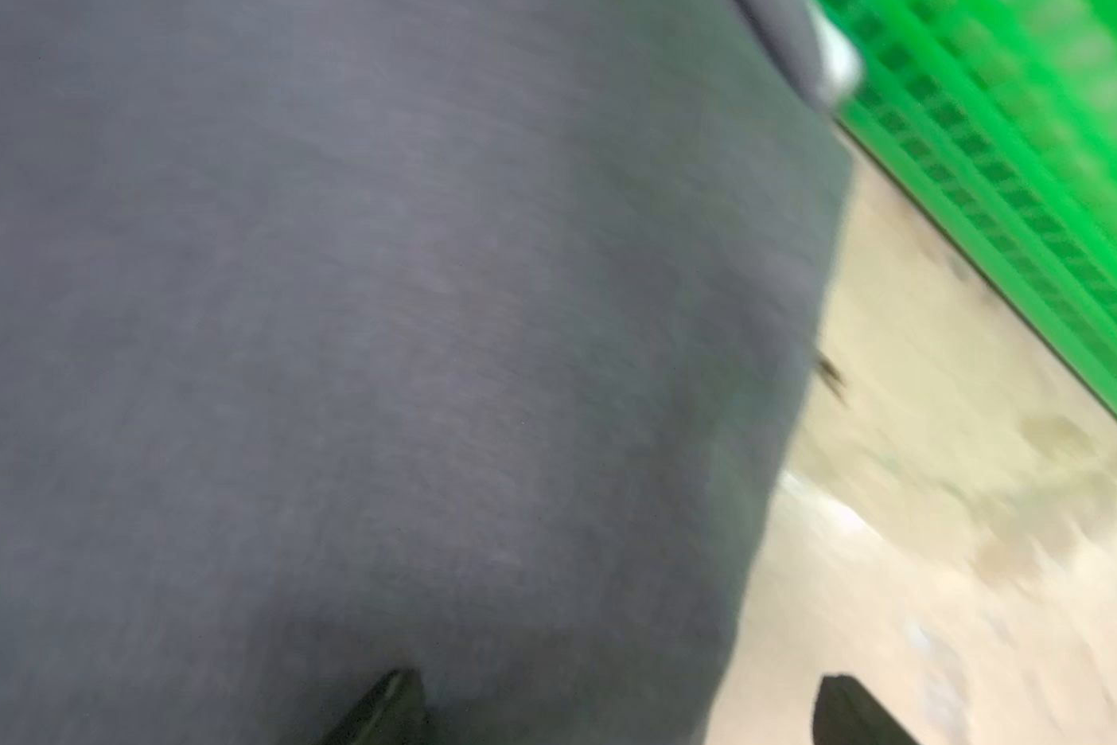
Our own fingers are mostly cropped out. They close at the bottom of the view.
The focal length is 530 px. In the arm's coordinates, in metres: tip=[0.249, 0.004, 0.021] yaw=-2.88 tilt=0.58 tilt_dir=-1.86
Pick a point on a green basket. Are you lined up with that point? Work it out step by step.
Green basket: pixel (1110, 183)
Spot straight below the gripper: (615, 677)
Gap right in the image ≈ 0.076 m
Gap up in the image ≈ 0.084 m
Image right, in the arm's axes = (cos(yaw), sin(yaw)) = (cos(-2.88), sin(-2.88)) = (-0.966, -0.259)
Image up, in the arm's axes = (-sin(yaw), cos(yaw)) = (0.259, -0.966)
Move = gap right * image right + gap up * image up = 0.076 * (-0.966, -0.259) + 0.084 * (0.259, -0.966) = (-0.052, -0.101) m
Goal = tip + move = (0.249, 0.004) + (-0.052, -0.101) = (0.197, -0.097) m
Length of the move = sqrt((-0.052)^2 + (-0.101)^2) = 0.114 m
Lined up (within 0.02 m)? 0.114 >= 0.02, so no
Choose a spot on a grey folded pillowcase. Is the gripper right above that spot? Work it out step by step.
Grey folded pillowcase: pixel (299, 307)
Spot straight below the gripper: (615, 677)
Gap right in the image ≈ -0.053 m
Gap up in the image ≈ 0.064 m
Image right, in the arm's axes = (cos(yaw), sin(yaw)) = (cos(-2.88), sin(-2.88)) = (-0.966, -0.259)
Image up, in the arm's axes = (-sin(yaw), cos(yaw)) = (0.259, -0.966)
Move = gap right * image right + gap up * image up = -0.053 * (-0.966, -0.259) + 0.064 * (0.259, -0.966) = (0.068, -0.048) m
Goal = tip + move = (0.249, 0.004) + (0.068, -0.048) = (0.317, -0.044) m
Length of the move = sqrt(0.068^2 + (-0.048)^2) = 0.083 m
Lined up (within 0.02 m)? 0.083 >= 0.02, so no
